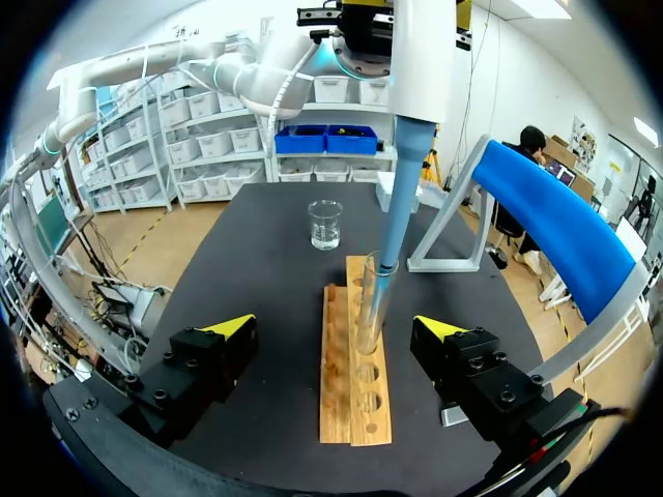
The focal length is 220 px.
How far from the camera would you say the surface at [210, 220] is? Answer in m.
About 1.88 m from the camera.
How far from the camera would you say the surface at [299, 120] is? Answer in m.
About 2.04 m from the camera.
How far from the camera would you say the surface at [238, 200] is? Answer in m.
About 0.61 m from the camera.
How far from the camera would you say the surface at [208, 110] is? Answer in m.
About 1.46 m from the camera.
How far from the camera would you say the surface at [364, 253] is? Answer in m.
About 0.44 m from the camera.
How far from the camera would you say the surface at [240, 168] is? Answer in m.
About 2.02 m from the camera.
